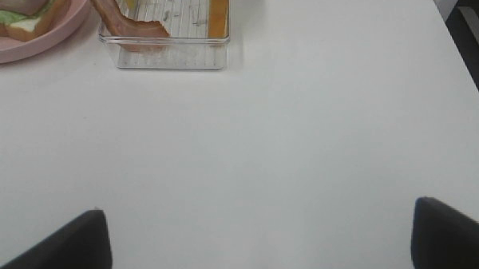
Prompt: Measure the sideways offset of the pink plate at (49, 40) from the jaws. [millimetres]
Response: Approximately 212 millimetres left.

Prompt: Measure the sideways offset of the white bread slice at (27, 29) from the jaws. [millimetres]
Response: Approximately 238 millimetres left.

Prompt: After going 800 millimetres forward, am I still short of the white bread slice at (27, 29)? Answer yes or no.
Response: No

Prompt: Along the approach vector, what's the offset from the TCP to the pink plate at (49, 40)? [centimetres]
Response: The pink plate at (49, 40) is 33.6 centimetres ahead.

